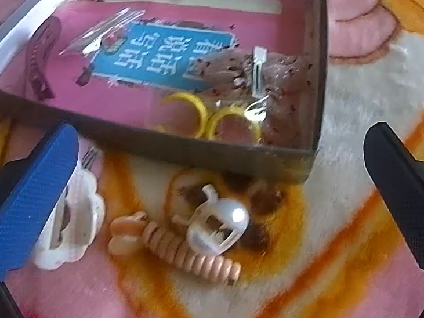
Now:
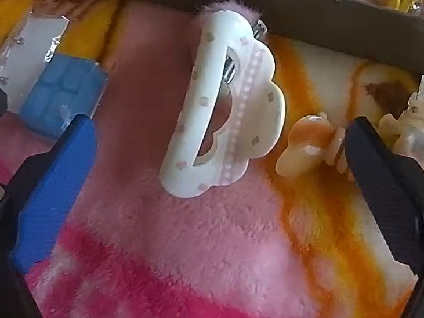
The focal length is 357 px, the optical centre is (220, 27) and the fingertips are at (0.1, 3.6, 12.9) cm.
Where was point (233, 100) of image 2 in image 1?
[70, 208]
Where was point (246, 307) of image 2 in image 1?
out of view
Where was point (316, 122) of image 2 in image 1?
[129, 221]
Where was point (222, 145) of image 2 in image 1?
[66, 237]
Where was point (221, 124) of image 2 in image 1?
[67, 223]
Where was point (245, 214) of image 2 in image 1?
[94, 280]
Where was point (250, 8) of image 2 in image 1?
[85, 138]
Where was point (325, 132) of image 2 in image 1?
[138, 227]
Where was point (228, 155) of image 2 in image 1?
[71, 243]
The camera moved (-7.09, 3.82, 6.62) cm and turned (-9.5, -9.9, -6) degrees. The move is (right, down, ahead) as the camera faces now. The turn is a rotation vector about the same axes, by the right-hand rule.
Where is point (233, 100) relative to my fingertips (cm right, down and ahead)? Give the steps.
Match in image 1: (70, 208)
Lens distortion: too large to triangulate
Estimated depth ≈ 13.6 cm
Right of the camera = (x - centre x) · depth / focal length = (233 - 220) · 13.6 / 357 = 0.5 cm
Down from the camera = (y - centre y) · depth / focal length = (100 - 27) · 13.6 / 357 = 2.8 cm
Offset = (right, down, depth) - fingertips = (0.5, 2.8, 13.6) - (0.1, 3.6, 12.9) = (0.4, -0.8, 0.7) cm
Between the fingers? maybe
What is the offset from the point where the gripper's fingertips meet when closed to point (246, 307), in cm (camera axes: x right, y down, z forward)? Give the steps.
Match in image 1: out of view, so can't triangulate
Estimated depth ≈ 11.0 cm
Right of the camera ≈ 1.0 cm
Down from the camera ≈ 11.2 cm
Offset = (right, down, depth) - fingertips = (1.0, 11.2, 11.0) - (0.1, 3.6, 12.9) = (0.9, 7.6, -1.9) cm
Between the fingers? no
